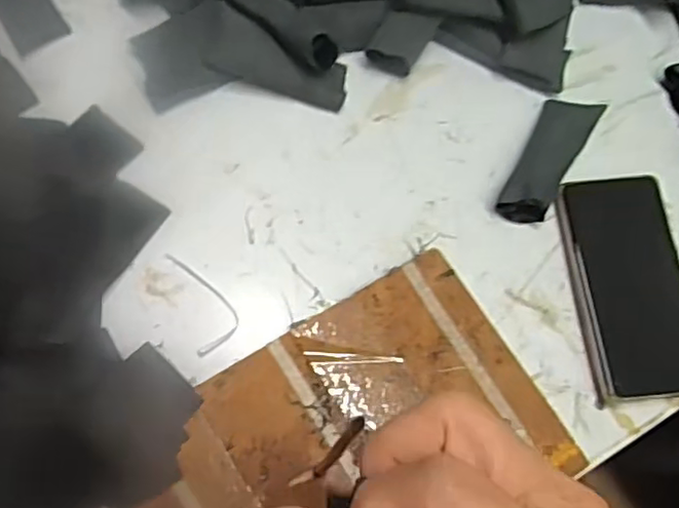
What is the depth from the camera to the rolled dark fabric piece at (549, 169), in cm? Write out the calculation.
Edge pixels: (577, 103), (511, 222)
Physical size parallel to the image plane ≈ 9.9 cm
Size in pixels = √((577 - 511)² + (222 - 103)²) = 136 px
Focal length ≈ 640 px
Depth = focal length · physical size / size in pixels = 640 · 9.9 / 136 = 46.6 cm
